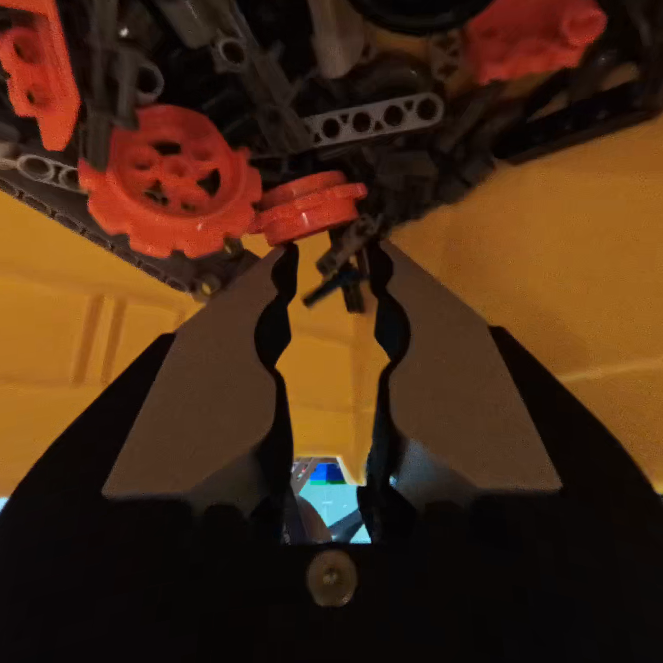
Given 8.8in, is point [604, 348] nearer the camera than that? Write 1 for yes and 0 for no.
1
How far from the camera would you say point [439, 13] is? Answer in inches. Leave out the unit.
2.7
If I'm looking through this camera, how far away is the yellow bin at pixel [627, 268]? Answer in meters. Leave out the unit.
0.096
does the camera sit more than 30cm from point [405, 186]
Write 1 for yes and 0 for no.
0
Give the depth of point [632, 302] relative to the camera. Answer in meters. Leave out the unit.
0.096
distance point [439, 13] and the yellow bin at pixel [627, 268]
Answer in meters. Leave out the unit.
0.070
